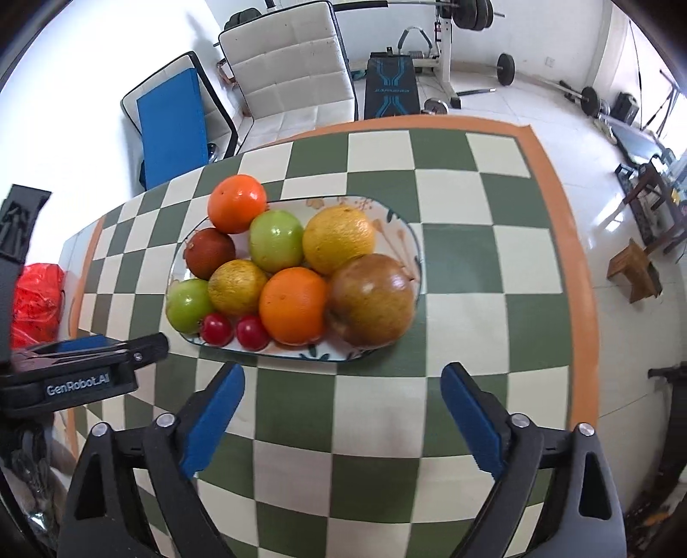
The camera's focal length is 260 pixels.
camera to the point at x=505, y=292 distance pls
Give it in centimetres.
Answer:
22.2 cm
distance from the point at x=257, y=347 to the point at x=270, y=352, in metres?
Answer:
0.012 m
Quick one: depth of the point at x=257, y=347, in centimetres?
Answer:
22.0 cm
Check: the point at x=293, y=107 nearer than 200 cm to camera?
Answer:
yes
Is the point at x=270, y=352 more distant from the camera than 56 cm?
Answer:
no
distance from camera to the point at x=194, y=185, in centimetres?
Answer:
35.4 cm
